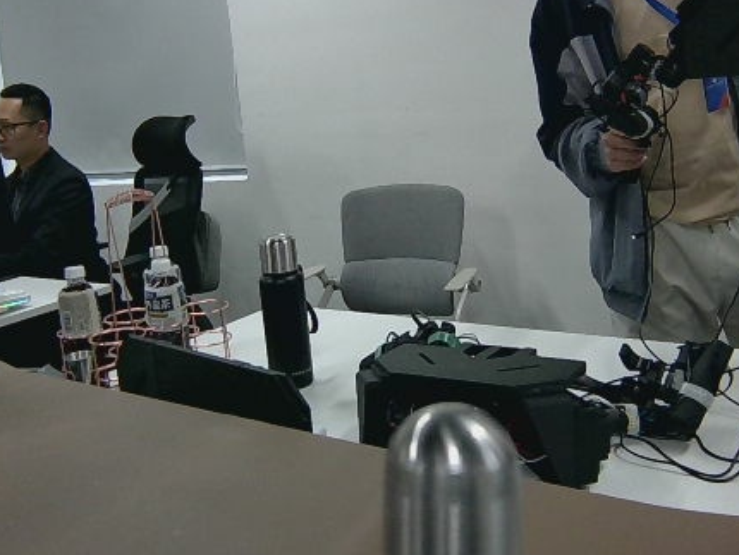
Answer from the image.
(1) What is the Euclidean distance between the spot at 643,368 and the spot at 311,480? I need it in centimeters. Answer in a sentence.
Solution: A string stretched from the spot at 643,368 to the spot at 311,480 would measure 48.0 centimetres.
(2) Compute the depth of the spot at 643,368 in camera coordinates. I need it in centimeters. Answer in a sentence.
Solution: From the look of it, the spot at 643,368 is 101.1 centimetres from the camera.
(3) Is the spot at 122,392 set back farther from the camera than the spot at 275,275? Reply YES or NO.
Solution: NO.
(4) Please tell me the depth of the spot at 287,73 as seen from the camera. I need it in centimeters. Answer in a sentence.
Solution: The spot at 287,73 lies at roughly 311.1 centimetres from the camera.
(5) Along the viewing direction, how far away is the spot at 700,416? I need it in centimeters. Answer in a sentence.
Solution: The spot at 700,416 appears at a camera distance of 94.4 centimetres.
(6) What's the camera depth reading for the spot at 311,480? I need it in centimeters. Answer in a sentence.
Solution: The distance between the lens and the spot at 311,480 is 75.5 centimetres.
